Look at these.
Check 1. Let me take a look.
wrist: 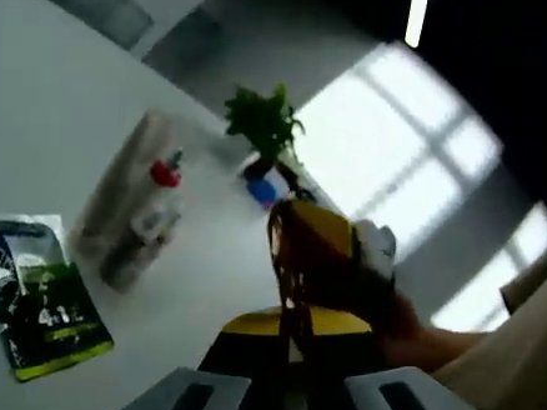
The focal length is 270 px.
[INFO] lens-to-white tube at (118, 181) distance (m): 0.21
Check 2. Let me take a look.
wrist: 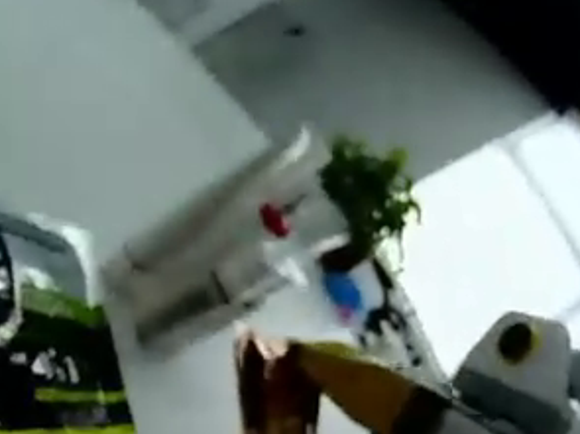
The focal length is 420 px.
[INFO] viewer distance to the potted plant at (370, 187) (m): 1.13
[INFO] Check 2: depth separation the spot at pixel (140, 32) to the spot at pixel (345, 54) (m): 2.16
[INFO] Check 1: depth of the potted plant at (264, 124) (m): 1.04
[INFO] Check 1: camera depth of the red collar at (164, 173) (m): 0.26
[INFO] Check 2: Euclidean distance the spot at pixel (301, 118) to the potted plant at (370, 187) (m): 1.92
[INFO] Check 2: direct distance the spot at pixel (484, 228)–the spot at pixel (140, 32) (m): 2.15
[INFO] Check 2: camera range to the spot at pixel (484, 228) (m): 2.32
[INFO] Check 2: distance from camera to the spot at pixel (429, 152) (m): 2.58
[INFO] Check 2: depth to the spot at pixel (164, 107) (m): 0.66
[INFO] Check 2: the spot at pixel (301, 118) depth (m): 2.94
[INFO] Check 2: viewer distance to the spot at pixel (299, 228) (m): 1.13
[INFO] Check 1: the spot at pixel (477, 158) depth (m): 1.92
